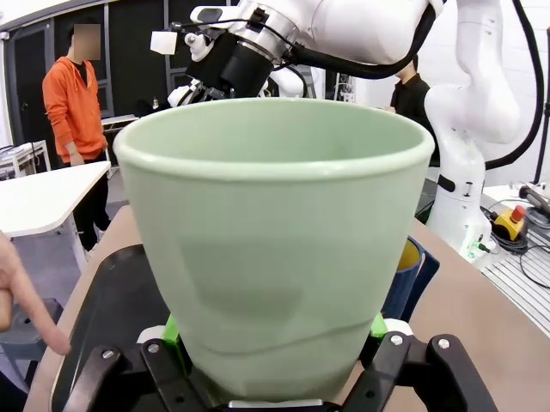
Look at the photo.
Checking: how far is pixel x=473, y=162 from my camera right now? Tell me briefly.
The camera sees pixel x=473, y=162 at a depth of 57.8 centimetres.
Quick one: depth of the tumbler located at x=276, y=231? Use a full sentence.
The scene depth at the tumbler located at x=276, y=231 is 5.6 centimetres.
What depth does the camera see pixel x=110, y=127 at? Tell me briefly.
The distance between the lens and pixel x=110, y=127 is 353.1 centimetres.
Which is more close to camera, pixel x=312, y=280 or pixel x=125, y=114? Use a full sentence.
The nearer to the camera, of pixel x=312, y=280 and pixel x=125, y=114, is pixel x=312, y=280.
